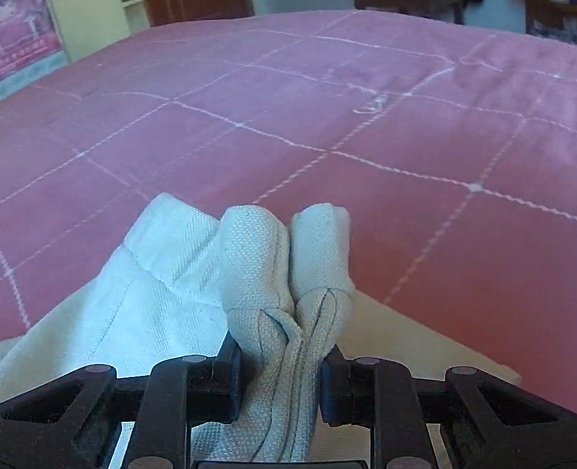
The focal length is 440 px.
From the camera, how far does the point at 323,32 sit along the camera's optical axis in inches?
34.93

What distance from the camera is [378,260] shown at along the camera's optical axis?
0.338 meters

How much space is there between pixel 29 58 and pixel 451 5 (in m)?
2.168

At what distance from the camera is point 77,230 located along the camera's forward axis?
47.2cm

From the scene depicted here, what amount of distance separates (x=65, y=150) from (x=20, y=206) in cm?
15.4

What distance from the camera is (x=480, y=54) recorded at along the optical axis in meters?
0.668

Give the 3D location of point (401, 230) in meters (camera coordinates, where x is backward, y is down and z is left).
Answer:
(-0.360, -0.003, -0.094)

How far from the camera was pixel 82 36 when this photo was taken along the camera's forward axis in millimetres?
1875

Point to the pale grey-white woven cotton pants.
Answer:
[174,299]

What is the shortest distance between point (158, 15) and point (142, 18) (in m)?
0.206

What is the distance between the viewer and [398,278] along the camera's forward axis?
319 mm

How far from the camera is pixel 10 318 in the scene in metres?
0.381

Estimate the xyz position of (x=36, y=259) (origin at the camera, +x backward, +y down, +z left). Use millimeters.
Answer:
(-444, 29, 286)

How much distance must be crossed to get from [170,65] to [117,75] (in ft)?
0.513

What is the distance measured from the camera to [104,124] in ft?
2.361
